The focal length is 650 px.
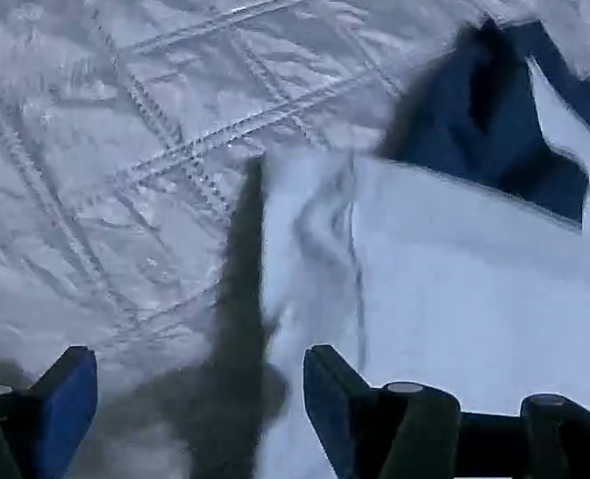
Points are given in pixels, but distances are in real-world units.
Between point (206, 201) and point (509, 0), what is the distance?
0.726 ft

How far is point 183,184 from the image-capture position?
8.69 inches

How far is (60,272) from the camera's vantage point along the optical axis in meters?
0.193

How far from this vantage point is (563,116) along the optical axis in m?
0.299

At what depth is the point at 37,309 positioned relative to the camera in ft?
0.610

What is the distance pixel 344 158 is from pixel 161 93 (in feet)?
0.238

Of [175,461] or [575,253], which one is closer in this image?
[175,461]

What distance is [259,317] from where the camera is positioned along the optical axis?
0.681ft

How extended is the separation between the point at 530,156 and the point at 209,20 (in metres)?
0.147

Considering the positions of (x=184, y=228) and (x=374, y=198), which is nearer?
(x=184, y=228)

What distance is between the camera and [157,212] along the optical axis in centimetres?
21.3

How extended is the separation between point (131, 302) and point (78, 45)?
0.348ft

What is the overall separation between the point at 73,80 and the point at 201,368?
11.5 centimetres

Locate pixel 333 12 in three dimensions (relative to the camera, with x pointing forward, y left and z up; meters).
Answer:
(0.283, -0.019, 0.101)

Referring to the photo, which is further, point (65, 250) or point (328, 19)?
point (328, 19)

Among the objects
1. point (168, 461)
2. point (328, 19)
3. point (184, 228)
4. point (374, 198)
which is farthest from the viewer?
point (328, 19)

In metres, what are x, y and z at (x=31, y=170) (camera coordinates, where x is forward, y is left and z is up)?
(0.205, 0.087, 0.023)

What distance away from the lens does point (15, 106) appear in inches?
8.41

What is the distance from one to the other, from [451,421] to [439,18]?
9.97 inches

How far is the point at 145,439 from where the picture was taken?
180 mm

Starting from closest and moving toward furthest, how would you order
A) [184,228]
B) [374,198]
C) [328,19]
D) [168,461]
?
[168,461], [184,228], [374,198], [328,19]

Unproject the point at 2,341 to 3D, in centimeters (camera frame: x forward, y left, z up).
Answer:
(17.8, 8.5, -3.1)

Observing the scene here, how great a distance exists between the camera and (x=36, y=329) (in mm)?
183
